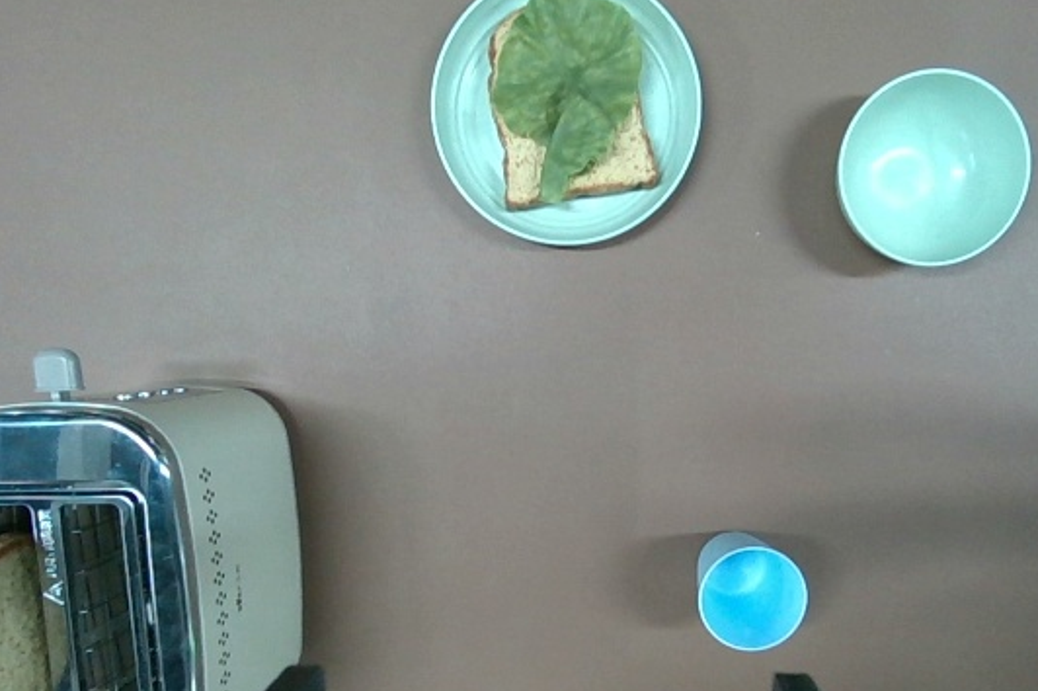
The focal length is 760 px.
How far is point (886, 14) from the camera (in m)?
0.564
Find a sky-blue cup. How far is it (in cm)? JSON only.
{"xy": [754, 594], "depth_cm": 58.8}
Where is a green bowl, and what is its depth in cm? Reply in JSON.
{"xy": [935, 147], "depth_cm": 56.1}
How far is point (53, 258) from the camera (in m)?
0.589
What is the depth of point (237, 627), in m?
0.499
